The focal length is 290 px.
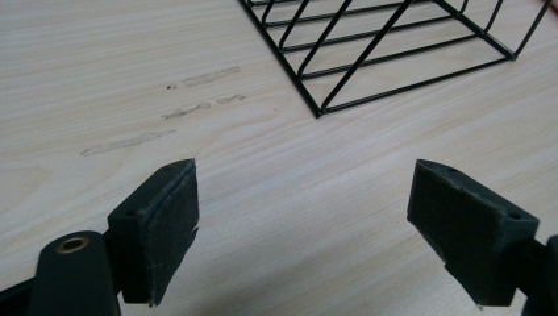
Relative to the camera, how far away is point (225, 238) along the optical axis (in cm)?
13.7

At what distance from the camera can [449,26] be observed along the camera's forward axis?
10.24 inches

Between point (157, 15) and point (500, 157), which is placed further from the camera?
point (157, 15)

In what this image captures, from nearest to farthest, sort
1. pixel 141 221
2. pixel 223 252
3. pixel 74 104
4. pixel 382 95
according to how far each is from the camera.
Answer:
pixel 141 221 < pixel 223 252 < pixel 74 104 < pixel 382 95

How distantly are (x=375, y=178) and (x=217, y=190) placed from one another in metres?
0.088

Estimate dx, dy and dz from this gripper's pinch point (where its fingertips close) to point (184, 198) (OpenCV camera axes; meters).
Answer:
(-0.037, 0.004, -0.030)

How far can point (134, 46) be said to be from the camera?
0.667 ft

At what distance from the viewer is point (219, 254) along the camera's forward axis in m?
0.133

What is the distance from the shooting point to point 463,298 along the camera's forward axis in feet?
0.434

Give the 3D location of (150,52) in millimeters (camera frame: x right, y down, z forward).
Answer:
(-91, -75, 201)

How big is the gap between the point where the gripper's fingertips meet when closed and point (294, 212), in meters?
0.039

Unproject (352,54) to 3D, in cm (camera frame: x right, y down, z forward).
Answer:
(5.7, -8.1, 22.3)

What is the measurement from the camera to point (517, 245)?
0.211 ft

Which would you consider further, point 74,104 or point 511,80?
point 511,80

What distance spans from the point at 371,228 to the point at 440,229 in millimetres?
65

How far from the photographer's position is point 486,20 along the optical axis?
273 millimetres

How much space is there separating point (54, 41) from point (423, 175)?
0.808 ft

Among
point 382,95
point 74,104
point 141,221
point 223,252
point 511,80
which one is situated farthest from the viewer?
point 511,80

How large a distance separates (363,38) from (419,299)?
0.195 metres

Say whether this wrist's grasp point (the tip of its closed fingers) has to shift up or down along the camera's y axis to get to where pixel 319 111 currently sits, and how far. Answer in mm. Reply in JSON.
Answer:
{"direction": "up", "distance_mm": 37}

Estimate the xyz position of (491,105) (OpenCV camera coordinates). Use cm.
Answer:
(15.5, -3.8, 20.6)

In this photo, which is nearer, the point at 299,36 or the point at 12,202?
the point at 12,202

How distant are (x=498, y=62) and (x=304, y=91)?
173 millimetres

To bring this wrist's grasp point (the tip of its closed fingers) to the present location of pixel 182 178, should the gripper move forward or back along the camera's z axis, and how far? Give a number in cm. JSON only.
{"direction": "back", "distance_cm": 3.0}

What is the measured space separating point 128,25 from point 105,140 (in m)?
0.108

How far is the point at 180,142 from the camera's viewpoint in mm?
163

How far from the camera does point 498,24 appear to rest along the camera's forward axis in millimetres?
271
